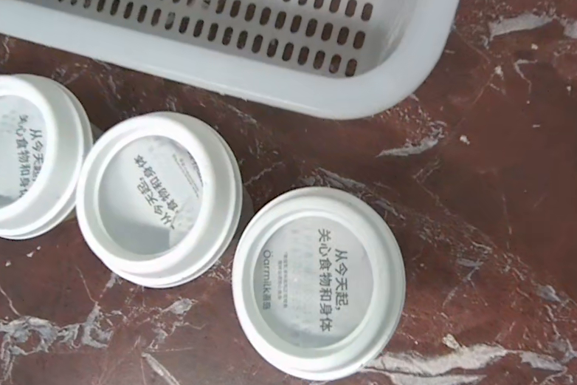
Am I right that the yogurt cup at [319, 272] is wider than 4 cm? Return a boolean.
True

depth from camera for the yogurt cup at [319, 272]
~20.7 cm

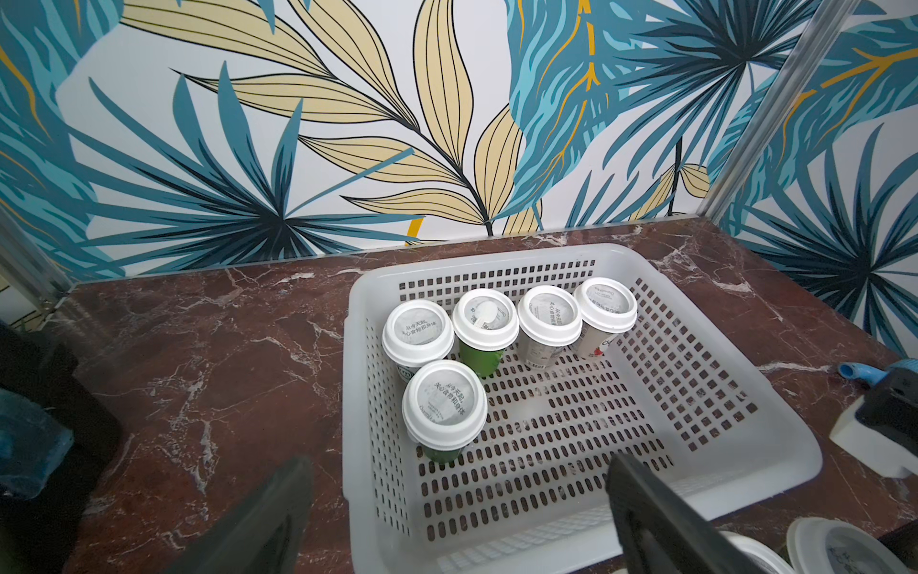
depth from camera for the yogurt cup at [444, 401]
~27.5 cm

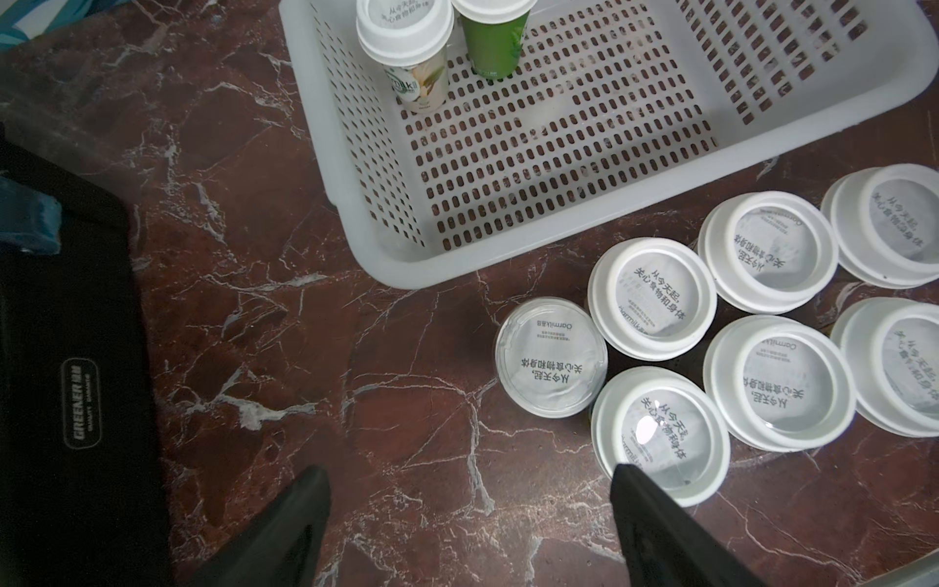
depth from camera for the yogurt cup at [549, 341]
~21.7 cm

